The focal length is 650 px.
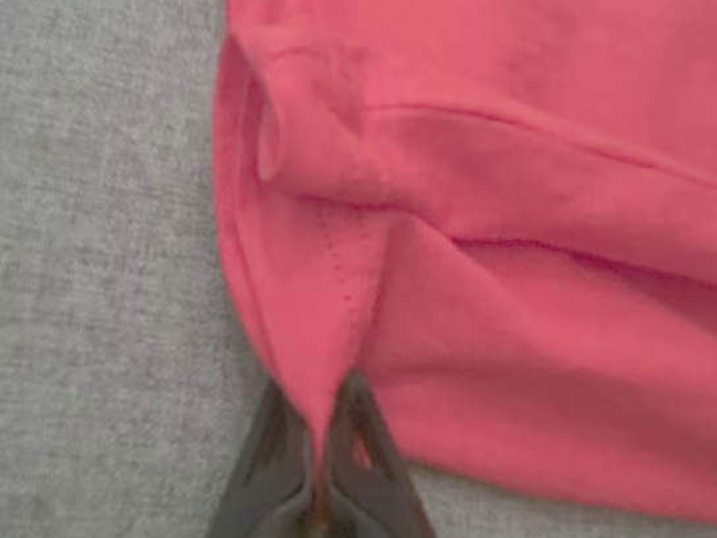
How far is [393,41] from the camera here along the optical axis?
0.129m

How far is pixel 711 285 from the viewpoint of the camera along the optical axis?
0.433 feet

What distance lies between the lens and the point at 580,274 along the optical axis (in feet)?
0.397

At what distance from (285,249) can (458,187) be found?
0.104ft

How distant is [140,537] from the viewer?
0.273ft

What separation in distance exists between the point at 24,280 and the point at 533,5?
0.393ft

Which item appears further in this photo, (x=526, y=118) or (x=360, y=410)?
(x=526, y=118)

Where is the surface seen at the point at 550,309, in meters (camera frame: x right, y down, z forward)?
(0.033, 0.007, 0.114)

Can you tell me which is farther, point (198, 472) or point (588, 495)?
point (588, 495)

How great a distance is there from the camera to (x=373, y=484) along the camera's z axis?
0.077 metres

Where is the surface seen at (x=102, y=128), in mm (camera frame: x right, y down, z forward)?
(-41, -23, 103)

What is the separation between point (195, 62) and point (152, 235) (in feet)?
0.114

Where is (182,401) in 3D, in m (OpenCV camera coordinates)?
(-0.026, 0.019, 0.091)

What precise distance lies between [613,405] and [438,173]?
0.050 m

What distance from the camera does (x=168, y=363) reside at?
0.093m

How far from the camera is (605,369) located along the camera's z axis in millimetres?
109

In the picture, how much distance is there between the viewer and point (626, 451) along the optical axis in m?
0.115

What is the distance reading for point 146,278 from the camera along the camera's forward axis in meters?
0.096

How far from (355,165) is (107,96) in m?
0.043

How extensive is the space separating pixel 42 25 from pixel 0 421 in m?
0.066
